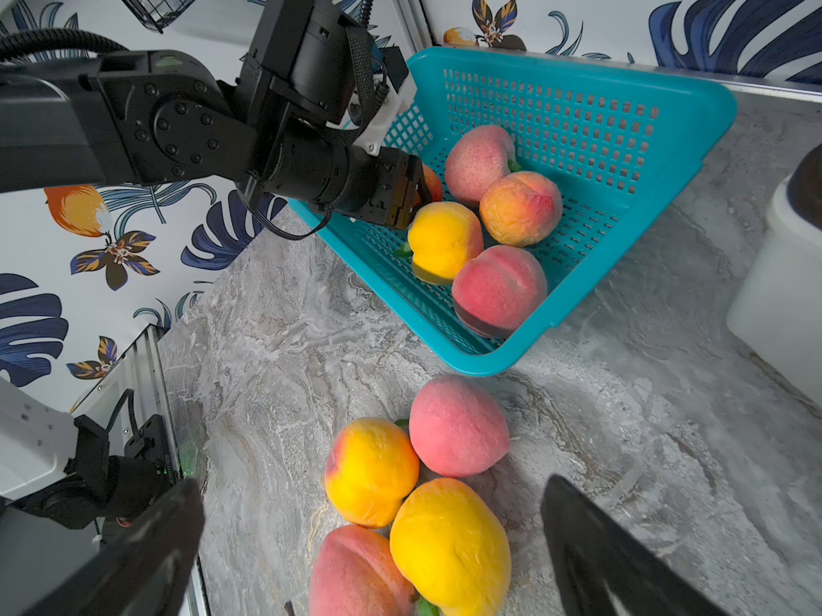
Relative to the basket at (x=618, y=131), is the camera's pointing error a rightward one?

no

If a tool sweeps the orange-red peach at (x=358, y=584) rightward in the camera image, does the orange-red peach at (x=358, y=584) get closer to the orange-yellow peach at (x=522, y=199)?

yes

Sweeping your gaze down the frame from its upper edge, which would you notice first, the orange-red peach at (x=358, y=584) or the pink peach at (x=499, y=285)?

the pink peach

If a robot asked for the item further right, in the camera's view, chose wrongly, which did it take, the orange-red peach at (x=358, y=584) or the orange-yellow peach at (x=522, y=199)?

the orange-red peach

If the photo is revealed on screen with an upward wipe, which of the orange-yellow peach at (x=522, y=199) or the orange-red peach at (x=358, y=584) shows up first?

the orange-red peach

